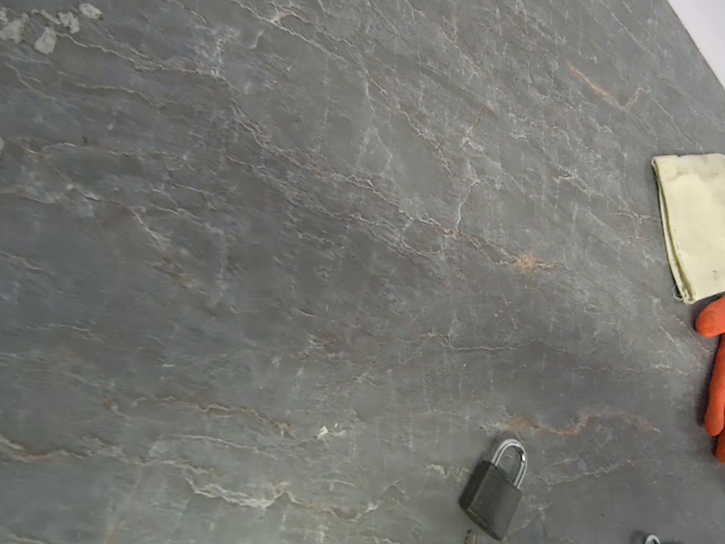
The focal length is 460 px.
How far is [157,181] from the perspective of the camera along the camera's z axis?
211 millimetres

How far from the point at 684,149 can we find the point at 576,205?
20.1 cm

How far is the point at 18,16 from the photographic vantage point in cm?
20.1

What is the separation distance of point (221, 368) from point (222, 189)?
0.246 feet

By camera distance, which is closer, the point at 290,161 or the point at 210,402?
the point at 210,402

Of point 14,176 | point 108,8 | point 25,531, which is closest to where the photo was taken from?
point 25,531

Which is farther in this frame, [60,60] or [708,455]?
[708,455]

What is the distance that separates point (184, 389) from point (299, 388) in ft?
0.161

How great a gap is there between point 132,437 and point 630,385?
0.334 m

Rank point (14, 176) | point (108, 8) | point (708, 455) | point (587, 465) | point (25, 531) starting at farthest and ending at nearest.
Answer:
point (708, 455) > point (587, 465) > point (108, 8) > point (14, 176) > point (25, 531)

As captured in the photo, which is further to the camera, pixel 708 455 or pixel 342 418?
pixel 708 455

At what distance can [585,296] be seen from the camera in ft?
1.075

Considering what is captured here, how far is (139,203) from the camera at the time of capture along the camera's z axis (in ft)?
0.675

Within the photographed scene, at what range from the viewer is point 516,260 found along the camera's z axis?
301 mm

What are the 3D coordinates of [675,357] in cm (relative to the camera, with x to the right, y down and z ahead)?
(27.6, 7.0, 37.1)

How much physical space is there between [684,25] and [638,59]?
0.155 m

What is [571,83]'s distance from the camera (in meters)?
0.364

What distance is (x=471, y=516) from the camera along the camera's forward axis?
0.242 metres

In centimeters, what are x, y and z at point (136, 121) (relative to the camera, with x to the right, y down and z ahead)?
(-9.2, -5.7, 21.2)

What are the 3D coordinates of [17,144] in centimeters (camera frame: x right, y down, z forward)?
(-12.5, -4.2, 19.2)

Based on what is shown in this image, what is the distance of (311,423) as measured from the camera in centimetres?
21.9

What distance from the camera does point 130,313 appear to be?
0.196 metres

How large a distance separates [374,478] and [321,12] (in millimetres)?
231
